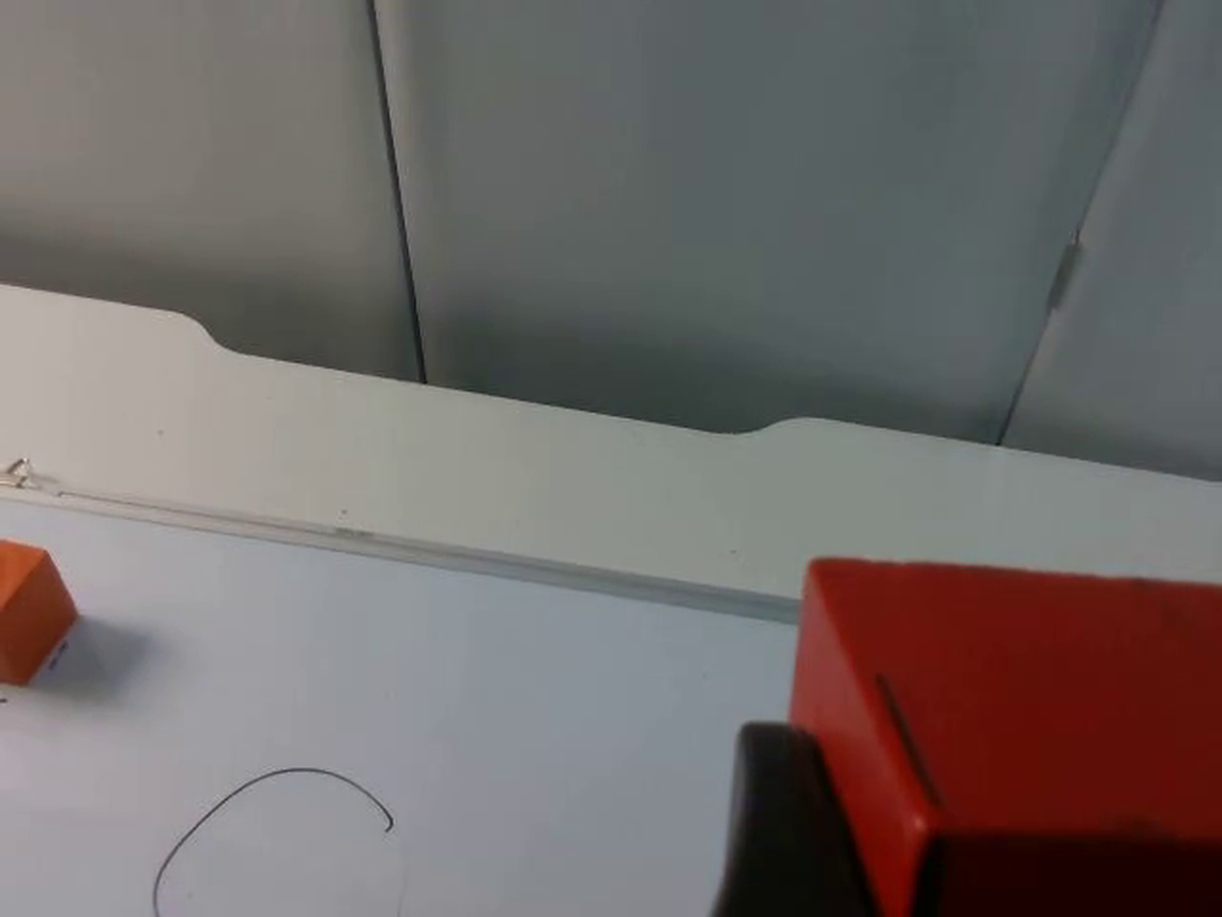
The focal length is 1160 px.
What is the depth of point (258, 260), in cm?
80.8
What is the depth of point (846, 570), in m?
0.12
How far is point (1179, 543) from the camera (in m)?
0.68
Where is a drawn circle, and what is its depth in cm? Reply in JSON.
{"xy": [270, 831], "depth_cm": 52.9}
